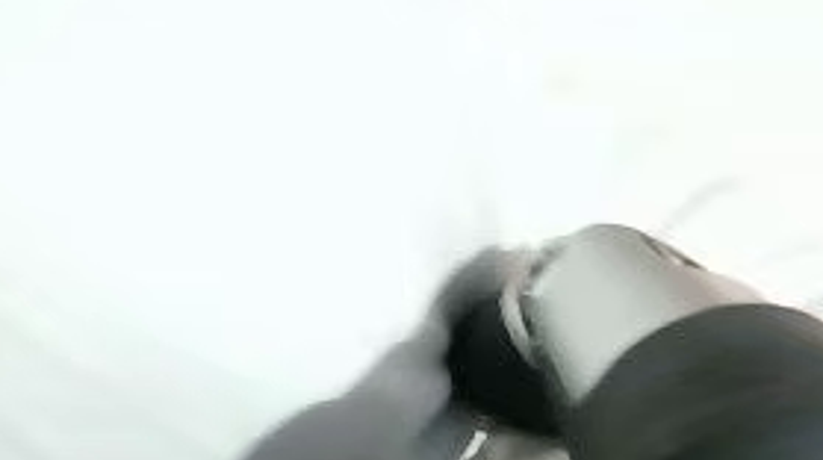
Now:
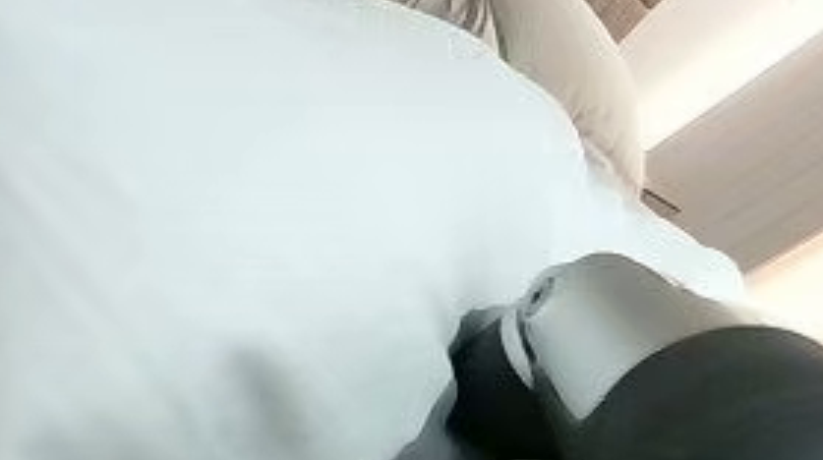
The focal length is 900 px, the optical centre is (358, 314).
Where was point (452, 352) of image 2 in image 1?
moved
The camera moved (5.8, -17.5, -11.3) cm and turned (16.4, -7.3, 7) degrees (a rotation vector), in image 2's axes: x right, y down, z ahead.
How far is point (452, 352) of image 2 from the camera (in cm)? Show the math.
Match in image 1: it moved, so can't triangulate
Depth by eye ~ 11.4 cm
